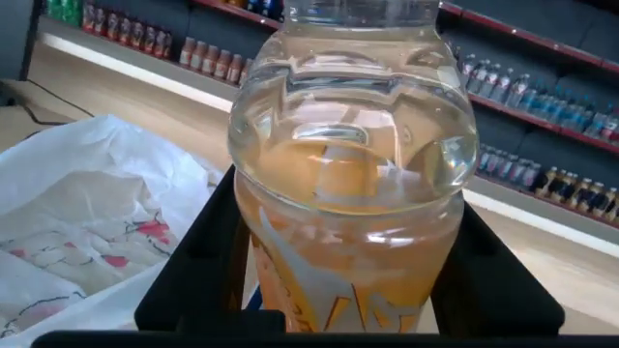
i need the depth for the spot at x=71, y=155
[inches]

17 inches

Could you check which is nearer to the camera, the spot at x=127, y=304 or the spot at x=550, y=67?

The spot at x=127, y=304

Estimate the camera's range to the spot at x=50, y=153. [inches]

15 inches

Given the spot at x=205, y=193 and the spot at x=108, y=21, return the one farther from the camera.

The spot at x=108, y=21

